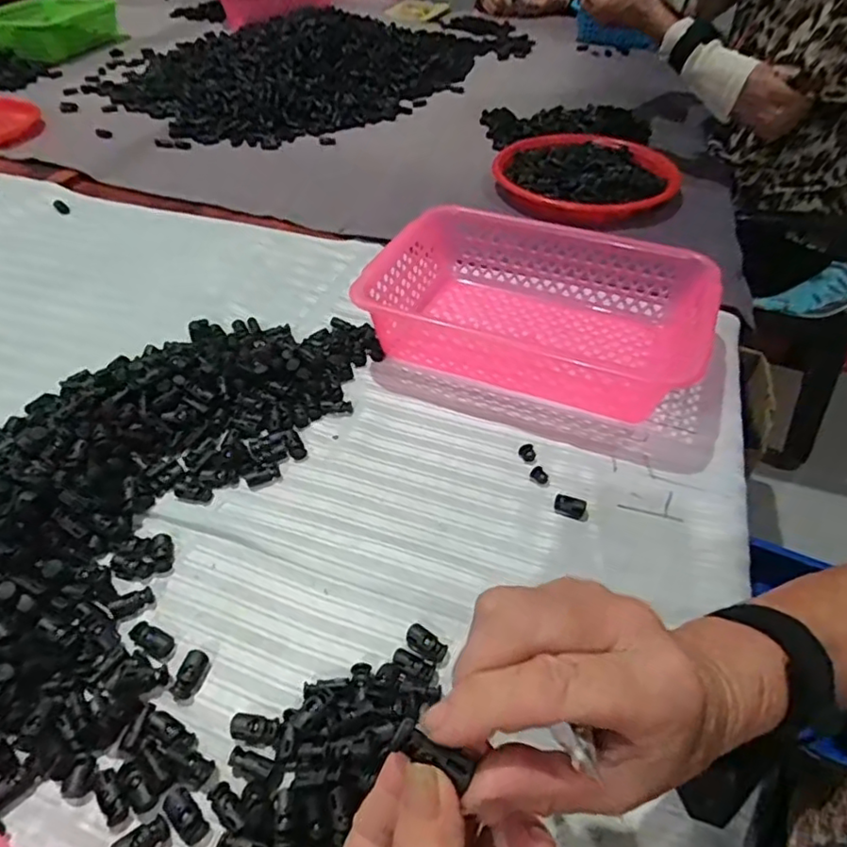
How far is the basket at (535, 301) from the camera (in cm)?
55.3
